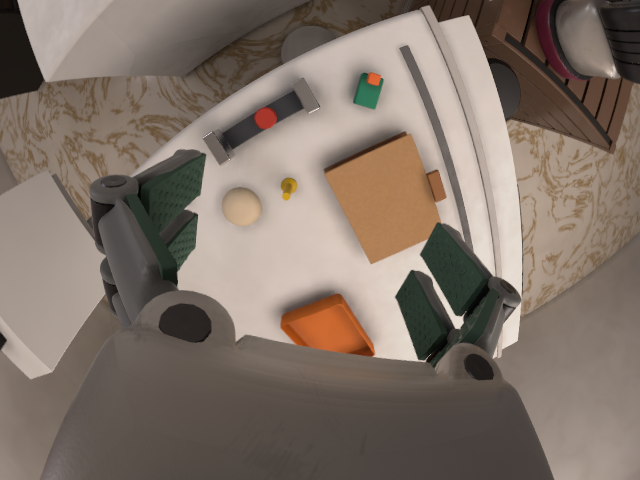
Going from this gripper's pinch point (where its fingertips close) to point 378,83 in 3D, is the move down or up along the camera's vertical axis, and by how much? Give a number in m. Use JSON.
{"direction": "up", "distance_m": 0.207}

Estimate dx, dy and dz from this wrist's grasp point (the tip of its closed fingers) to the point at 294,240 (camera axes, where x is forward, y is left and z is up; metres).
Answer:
(0.347, 0.041, -0.004)

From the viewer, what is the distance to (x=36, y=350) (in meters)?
0.228

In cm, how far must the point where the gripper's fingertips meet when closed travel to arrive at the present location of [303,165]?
30.2

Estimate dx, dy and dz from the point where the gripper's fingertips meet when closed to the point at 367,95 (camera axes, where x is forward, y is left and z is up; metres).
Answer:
(0.209, -0.069, 0.197)

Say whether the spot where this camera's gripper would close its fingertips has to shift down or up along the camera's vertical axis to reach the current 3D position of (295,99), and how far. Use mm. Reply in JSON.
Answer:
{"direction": "up", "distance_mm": 192}

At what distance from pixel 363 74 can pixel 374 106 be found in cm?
4.8

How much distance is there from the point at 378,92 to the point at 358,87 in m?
0.029

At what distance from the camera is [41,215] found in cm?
31.2

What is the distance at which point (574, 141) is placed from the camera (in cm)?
115.6

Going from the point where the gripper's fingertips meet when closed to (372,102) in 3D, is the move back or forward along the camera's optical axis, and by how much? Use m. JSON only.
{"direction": "forward", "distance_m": 0.214}

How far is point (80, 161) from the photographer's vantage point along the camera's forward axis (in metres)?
1.179

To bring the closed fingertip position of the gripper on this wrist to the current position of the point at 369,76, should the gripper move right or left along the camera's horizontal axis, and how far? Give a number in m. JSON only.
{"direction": "right", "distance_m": 0.069}

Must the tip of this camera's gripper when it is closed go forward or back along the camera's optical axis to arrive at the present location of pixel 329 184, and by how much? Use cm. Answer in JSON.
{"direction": "forward", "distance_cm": 26.3}

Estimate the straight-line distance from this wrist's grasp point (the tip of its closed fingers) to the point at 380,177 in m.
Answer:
0.288

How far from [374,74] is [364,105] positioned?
4.8 cm

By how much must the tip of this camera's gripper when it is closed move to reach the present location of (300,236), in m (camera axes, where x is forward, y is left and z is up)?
(0.343, 0.030, 0.003)

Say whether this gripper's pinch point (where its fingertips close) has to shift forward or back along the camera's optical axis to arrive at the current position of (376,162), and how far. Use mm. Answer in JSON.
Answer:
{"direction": "forward", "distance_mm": 246}

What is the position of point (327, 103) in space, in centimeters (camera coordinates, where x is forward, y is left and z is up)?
(36.2, -1.1, 19.7)

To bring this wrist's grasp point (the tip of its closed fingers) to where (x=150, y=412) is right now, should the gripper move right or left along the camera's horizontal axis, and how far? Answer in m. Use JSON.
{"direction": "left", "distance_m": 0.016}
